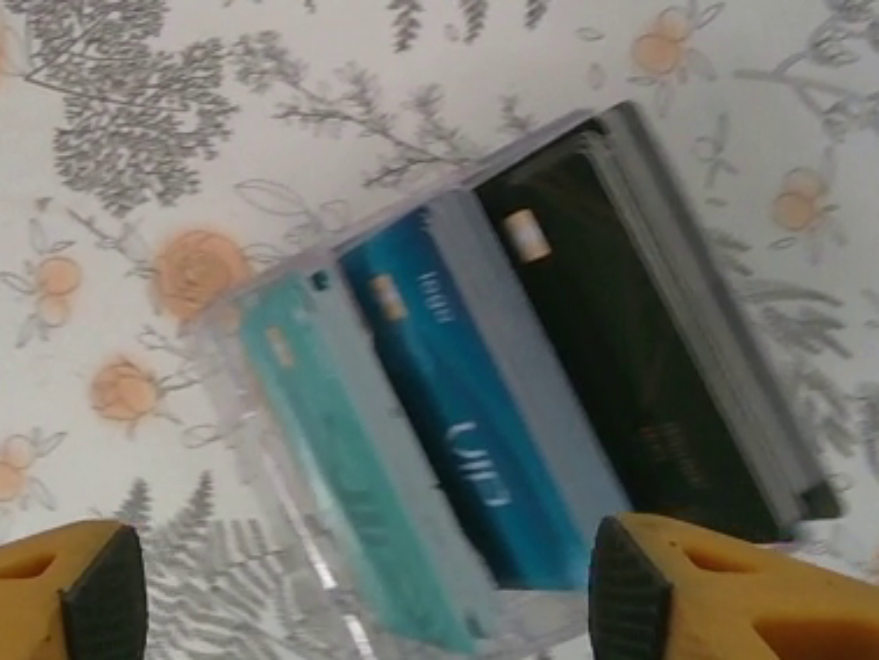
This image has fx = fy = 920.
Measured along the approach axis, the fingertips are short of the black card by 3.5 inches.
The axial distance from the jaws to the rack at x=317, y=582 is 4.6 inches.
Horizontally, the rack is offset from the gripper to the left.
